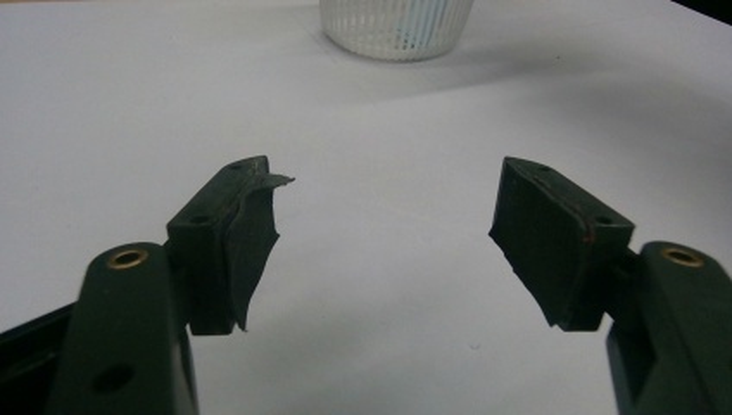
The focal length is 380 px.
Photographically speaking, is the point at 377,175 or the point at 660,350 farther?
the point at 377,175

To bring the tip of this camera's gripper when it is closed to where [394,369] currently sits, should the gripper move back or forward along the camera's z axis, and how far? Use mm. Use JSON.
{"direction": "forward", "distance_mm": 34}

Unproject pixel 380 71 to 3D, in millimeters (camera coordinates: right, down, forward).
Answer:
(11, -107, 293)

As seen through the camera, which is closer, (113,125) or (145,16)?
(113,125)

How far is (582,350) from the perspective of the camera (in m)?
0.155

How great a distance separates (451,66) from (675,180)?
0.179 metres

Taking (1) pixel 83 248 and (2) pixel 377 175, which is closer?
(1) pixel 83 248

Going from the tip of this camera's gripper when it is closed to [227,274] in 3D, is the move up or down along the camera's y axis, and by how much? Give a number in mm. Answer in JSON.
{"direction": "down", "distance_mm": 18}

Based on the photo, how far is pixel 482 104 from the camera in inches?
10.93

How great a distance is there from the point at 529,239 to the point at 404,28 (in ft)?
0.774

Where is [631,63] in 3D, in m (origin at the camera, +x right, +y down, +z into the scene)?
(0.259, -0.142, 0.364)

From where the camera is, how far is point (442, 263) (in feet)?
0.579

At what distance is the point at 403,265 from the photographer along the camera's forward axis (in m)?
0.173

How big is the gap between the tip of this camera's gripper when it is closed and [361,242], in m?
0.075

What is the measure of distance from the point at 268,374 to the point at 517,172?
0.356 feet

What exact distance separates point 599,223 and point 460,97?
223 mm

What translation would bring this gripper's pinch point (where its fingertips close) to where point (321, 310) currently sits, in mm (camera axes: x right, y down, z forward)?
(-23, 47, 46)

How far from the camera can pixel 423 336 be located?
15.1 centimetres

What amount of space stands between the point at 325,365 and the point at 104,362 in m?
0.097

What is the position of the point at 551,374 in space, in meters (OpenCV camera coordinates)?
(0.073, 0.065, 0.147)

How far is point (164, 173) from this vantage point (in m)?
0.195

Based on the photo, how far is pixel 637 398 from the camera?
6.5 centimetres

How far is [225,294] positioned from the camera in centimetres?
7.9

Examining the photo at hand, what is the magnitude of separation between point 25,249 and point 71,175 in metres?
0.046

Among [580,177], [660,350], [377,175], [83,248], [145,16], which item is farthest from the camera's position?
[145,16]

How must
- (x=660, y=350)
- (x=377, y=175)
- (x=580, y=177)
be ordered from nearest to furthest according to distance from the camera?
(x=660, y=350) < (x=377, y=175) < (x=580, y=177)

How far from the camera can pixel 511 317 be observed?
162 mm
